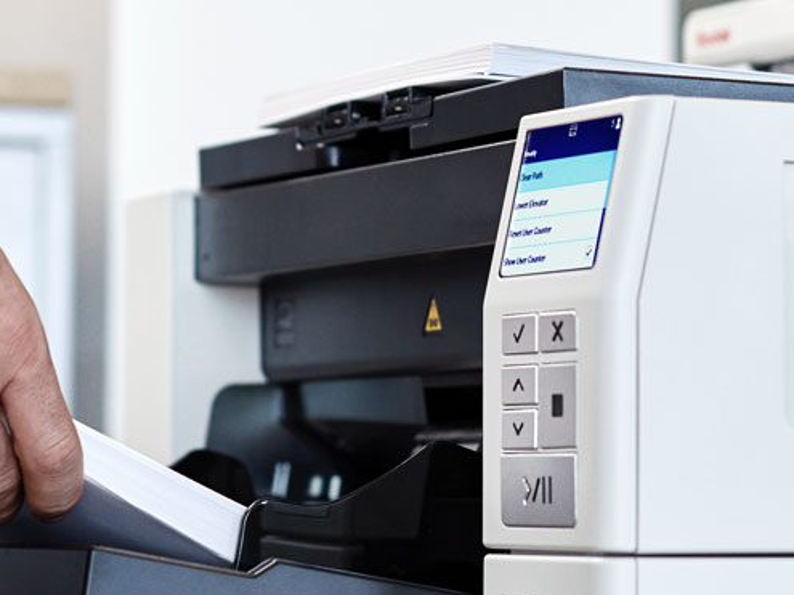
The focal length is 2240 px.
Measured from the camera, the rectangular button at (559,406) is 104 cm away.
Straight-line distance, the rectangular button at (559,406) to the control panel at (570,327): 4 cm.
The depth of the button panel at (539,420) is 105 cm.
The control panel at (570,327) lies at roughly 104 cm from the camera.
